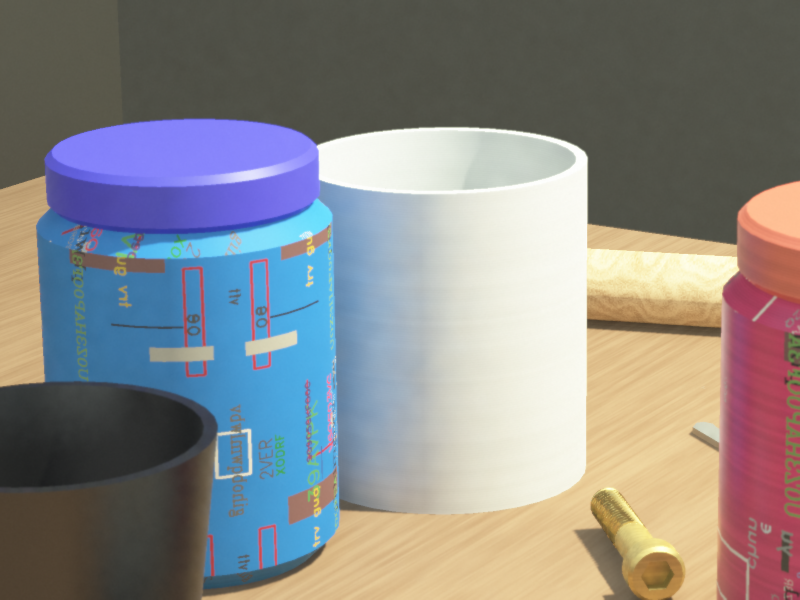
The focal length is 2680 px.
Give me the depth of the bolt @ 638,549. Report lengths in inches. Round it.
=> Looks like 27 inches.
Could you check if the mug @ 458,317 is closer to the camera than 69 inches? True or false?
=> true
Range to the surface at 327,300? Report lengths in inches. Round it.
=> 28 inches or so.
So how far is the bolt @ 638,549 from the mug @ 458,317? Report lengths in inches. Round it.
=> Straight line: 4 inches.
